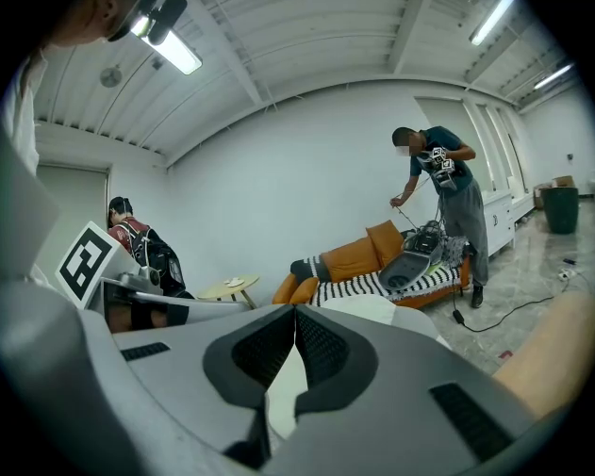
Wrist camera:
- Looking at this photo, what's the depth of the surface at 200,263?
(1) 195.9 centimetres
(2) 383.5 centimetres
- 1
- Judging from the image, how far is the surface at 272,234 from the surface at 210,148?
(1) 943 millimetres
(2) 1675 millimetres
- 2
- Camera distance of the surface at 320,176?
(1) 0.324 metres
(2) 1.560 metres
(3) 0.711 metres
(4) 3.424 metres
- 2
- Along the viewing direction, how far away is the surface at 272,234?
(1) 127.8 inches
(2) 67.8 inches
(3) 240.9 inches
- 2
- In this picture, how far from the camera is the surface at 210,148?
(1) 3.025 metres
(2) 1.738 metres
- 2
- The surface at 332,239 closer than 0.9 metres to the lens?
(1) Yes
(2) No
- 2
